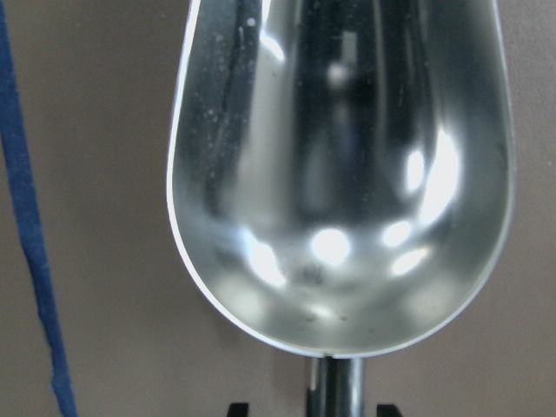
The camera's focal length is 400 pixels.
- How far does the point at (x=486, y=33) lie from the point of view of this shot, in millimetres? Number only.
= 138
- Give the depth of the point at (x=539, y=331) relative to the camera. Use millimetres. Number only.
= 172
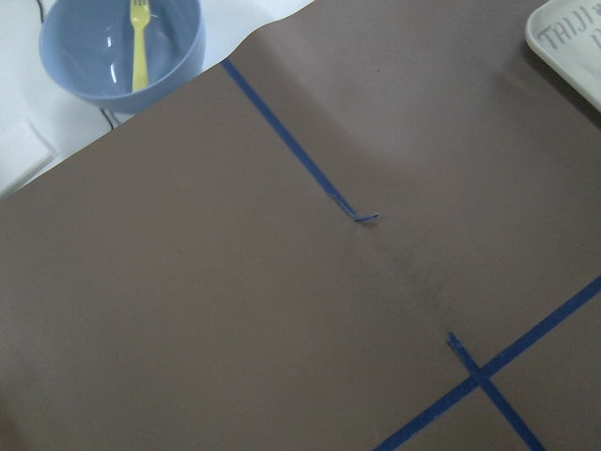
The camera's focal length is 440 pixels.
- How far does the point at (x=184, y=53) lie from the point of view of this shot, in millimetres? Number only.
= 539
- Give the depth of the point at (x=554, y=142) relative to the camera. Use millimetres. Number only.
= 407
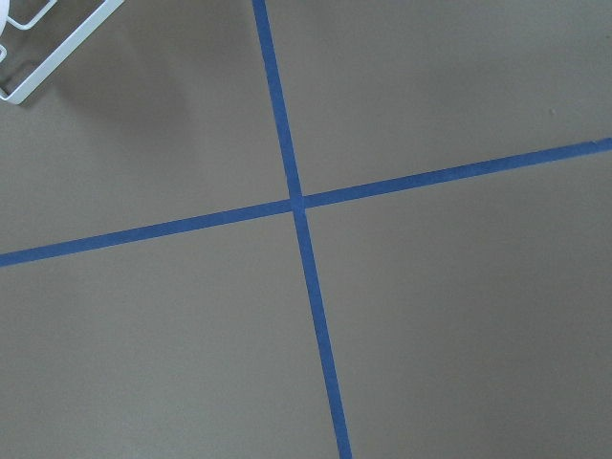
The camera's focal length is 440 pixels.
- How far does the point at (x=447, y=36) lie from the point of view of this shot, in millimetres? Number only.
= 341
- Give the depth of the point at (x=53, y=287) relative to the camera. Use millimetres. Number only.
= 356
